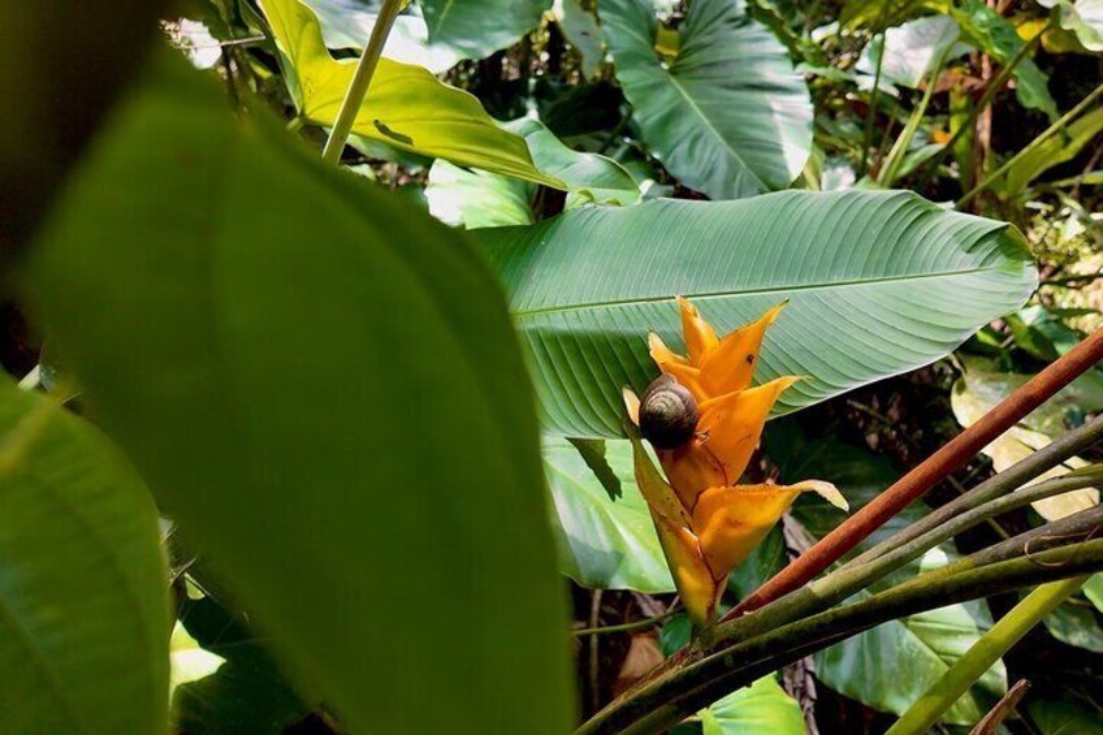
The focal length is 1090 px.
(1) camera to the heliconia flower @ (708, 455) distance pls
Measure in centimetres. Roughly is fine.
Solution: 41 cm
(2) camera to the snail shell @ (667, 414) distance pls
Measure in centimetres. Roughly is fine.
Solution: 40 cm
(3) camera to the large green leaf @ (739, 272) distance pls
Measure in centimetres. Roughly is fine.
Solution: 56 cm
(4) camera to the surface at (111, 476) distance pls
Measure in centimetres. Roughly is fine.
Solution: 23 cm
